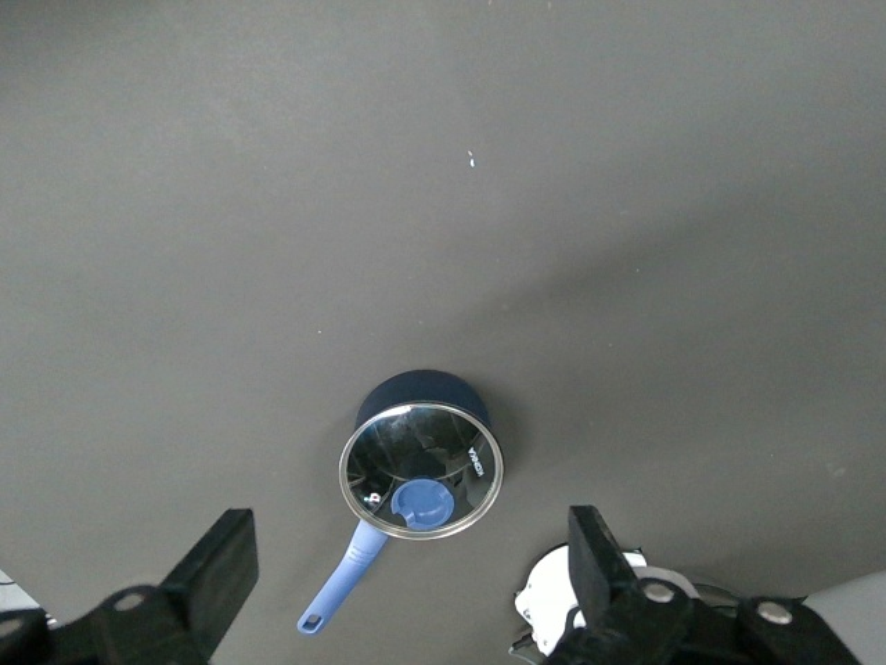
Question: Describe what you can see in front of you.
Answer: A small dark blue saucepan with a light blue handle and a glass lid sits on a plain grey surface. Two black gripper fingers reach in from the bottom corners, and part of a white object with some cables shows near the right one. The rest of the surface is mostly bare, with a few tiny white specks.

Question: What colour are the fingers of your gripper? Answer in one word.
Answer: Black

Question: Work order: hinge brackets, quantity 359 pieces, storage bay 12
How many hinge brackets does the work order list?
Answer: The work order lists 359 hinge brackets.

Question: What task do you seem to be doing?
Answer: Possibly reaching for a lidded pan

Question: How far are the gripper fingertips from the saucepan near (421, 470)?
Answer: Looks like 0.390 m.

